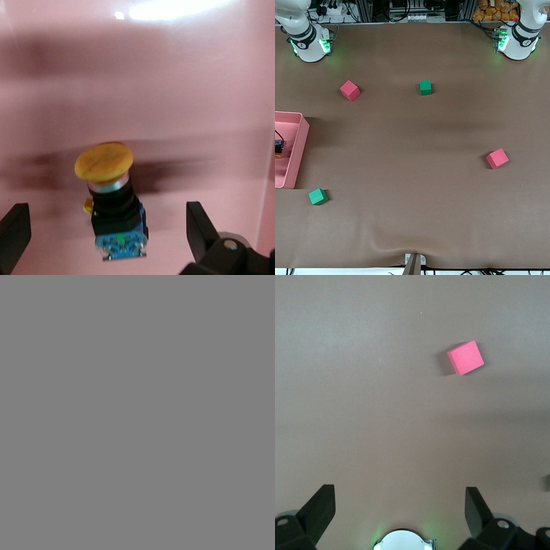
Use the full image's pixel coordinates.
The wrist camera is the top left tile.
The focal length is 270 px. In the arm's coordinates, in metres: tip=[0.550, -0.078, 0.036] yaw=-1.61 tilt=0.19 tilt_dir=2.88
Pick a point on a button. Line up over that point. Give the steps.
Button: pixel (109, 203)
Where the gripper would land: (110, 194)
Error right in the image ≈ -0.002 m
Error up in the image ≈ -0.007 m
Image right, in the arm's axes = (cos(yaw), sin(yaw)) = (cos(-1.61), sin(-1.61)) = (-0.039, -0.999)
Image up, in the arm's axes = (-sin(yaw), cos(yaw)) = (0.999, -0.039)
Move = error right * image right + error up * image up = -0.002 * (-0.039, -0.999) + (-0.007) * (0.999, -0.039) = (-0.007, 0.002) m
Target = tip + move = (0.550, -0.078) + (-0.007, 0.002) = (0.543, -0.076) m
Distance to move = sqrt((-0.007)^2 + 0.002^2) = 0.007 m
Lined up before moving (within 0.02 m)? 0.007 < 0.02, so yes
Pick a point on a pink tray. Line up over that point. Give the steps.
Pink tray: pixel (111, 69)
Where the gripper would land: (110, 194)
Error right in the image ≈ -0.001 m
Error up in the image ≈ 0.079 m
Image right, in the arm's axes = (cos(yaw), sin(yaw)) = (cos(-1.61), sin(-1.61)) = (-0.039, -0.999)
Image up, in the arm's axes = (-sin(yaw), cos(yaw)) = (0.999, -0.039)
Move = error right * image right + error up * image up = -0.001 * (-0.039, -0.999) + 0.079 * (0.999, -0.039) = (0.079, -0.002) m
Target = tip + move = (0.550, -0.078) + (0.079, -0.002) = (0.629, -0.080) m
Distance to move = sqrt(0.079^2 + (-0.002)^2) = 0.079 m
Lined up before moving (within 0.02 m)? 0.079 >= 0.02, so no
